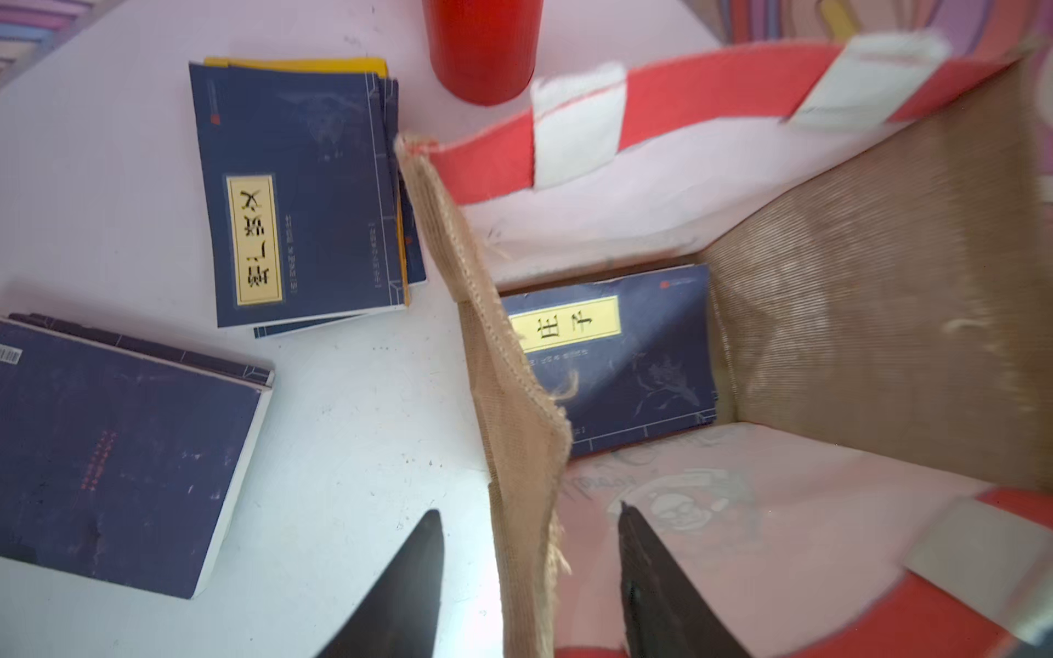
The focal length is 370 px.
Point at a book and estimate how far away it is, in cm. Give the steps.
Position in the image: (612, 339)
Opposite edges: (604, 281), (631, 443)
Apparent size = √((631 - 604)² + (443 - 281)²) = 164 px
Physical size ≈ 13.8 cm
Depth = focal length × physical size / apparent size = 370 × 13.8 / 164 = 31.1 cm
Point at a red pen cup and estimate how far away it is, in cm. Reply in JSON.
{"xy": [480, 33], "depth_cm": 29.5}
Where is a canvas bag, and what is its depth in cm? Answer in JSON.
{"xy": [883, 318], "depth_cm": 21.0}
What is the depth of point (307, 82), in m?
0.294
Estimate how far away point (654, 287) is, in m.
0.320
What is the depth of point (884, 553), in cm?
16.3
